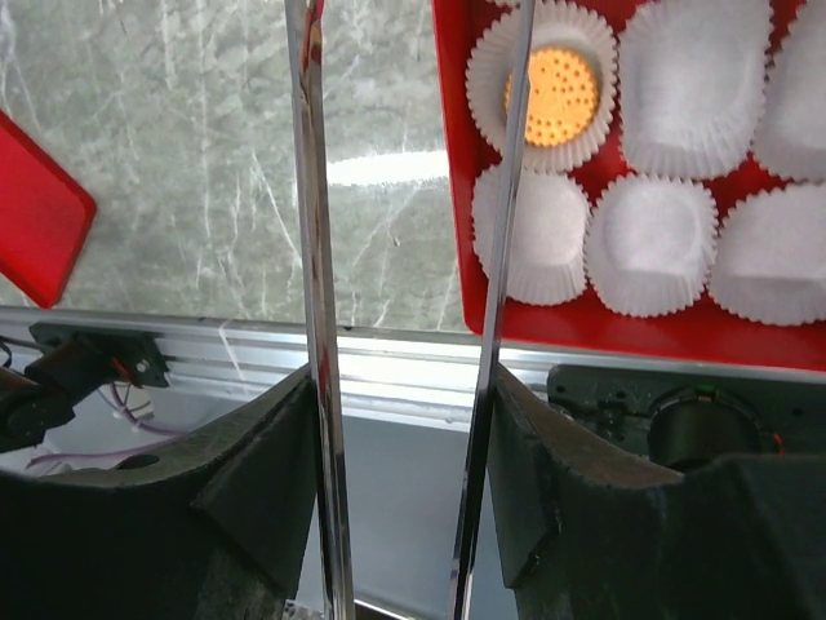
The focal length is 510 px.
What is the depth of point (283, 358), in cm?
46.7
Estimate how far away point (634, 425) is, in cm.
35.5
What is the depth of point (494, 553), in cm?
48.9
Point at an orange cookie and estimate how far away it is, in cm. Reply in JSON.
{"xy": [563, 100], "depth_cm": 25.7}
